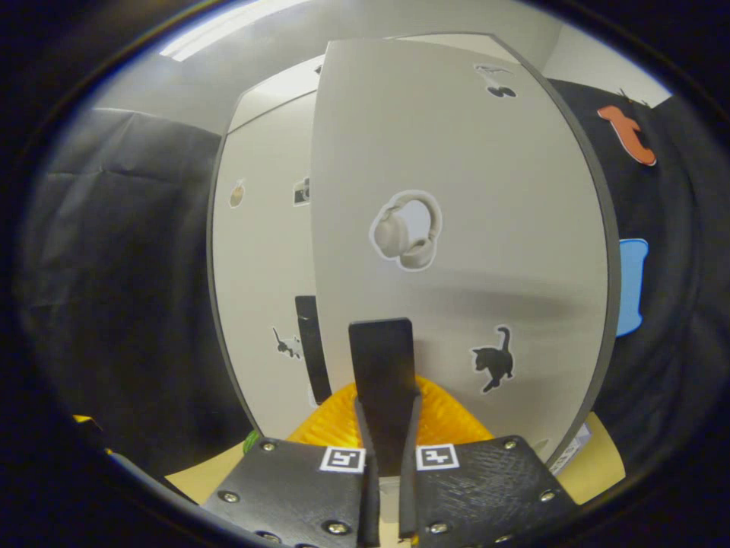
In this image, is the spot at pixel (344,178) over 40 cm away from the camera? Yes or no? No.
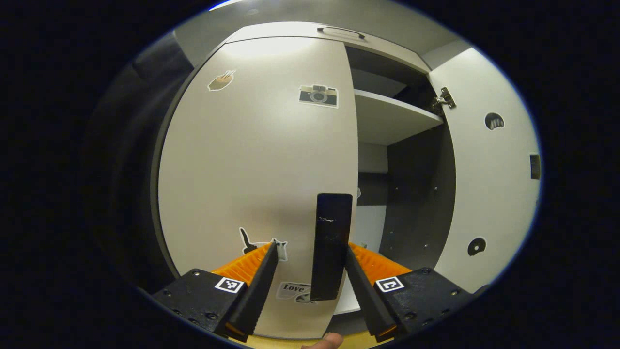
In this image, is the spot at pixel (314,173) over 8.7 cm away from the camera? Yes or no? Yes.
